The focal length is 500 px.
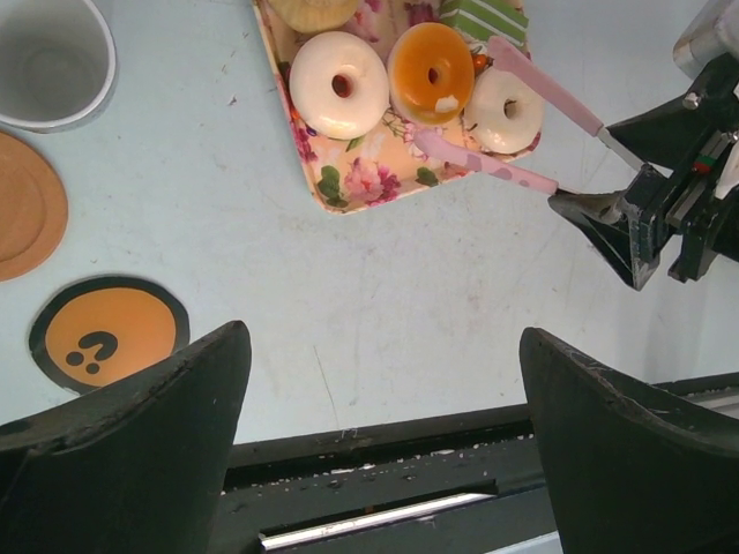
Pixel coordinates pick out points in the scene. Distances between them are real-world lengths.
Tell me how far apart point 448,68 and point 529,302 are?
0.749 ft

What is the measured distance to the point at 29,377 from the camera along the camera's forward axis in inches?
12.41

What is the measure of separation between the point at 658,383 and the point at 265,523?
0.462 m

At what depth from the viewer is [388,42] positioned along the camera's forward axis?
0.366 m

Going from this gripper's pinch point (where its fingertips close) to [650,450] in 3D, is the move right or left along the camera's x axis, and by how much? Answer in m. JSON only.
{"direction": "right", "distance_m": 0.039}

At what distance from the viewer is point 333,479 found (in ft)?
1.350

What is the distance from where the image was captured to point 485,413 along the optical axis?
472mm

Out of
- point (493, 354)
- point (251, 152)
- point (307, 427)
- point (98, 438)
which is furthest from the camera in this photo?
point (493, 354)

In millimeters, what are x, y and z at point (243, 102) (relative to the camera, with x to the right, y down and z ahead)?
(-85, -118, 339)

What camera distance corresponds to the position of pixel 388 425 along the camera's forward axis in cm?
43.0

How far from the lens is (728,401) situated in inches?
24.63

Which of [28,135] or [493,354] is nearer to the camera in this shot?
[28,135]

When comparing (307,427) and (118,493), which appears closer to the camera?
(118,493)

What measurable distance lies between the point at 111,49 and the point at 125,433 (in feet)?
0.691

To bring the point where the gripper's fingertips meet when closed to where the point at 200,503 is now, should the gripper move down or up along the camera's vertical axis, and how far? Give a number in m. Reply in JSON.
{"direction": "down", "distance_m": 0.033}

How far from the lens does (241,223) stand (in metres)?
0.351

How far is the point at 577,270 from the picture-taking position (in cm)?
48.6

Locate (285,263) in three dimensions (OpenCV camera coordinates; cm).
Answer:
(-6.1, -1.0, 36.8)

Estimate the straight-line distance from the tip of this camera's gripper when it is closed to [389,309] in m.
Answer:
0.260

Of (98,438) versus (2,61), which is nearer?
(98,438)

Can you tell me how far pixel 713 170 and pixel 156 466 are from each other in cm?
22.5

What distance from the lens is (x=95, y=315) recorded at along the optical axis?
0.324 m

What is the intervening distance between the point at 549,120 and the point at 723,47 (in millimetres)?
297

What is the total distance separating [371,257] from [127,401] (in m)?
0.311

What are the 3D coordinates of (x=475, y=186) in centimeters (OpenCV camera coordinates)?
(9.1, -7.8, 42.3)

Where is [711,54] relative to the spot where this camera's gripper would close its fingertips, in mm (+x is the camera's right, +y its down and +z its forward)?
(113, -94, 13)

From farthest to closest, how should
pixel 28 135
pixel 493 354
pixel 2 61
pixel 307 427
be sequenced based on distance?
pixel 493 354
pixel 307 427
pixel 28 135
pixel 2 61
